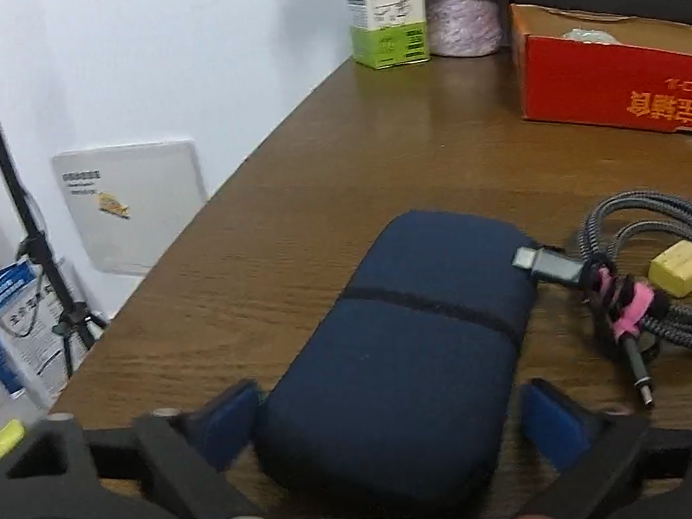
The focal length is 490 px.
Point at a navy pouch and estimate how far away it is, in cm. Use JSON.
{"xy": [389, 409], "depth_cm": 13.2}
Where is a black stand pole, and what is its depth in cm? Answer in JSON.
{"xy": [74, 318], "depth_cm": 62.9}
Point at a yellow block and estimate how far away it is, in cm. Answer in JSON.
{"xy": [682, 267], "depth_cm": 19.8}
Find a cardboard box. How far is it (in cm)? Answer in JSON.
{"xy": [667, 76], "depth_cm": 32.3}
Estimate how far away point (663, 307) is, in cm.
16.6
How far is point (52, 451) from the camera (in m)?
0.075
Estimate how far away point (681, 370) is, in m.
0.168
